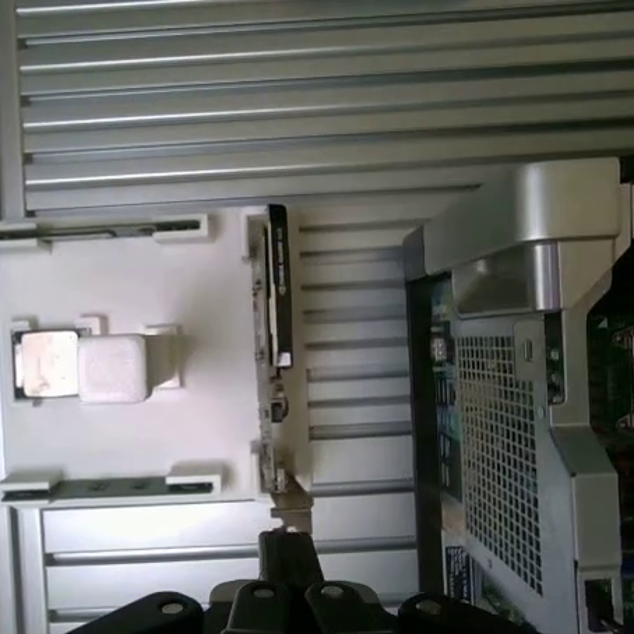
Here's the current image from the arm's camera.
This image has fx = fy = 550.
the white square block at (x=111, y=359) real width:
2.9cm
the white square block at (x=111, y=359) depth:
22.8cm
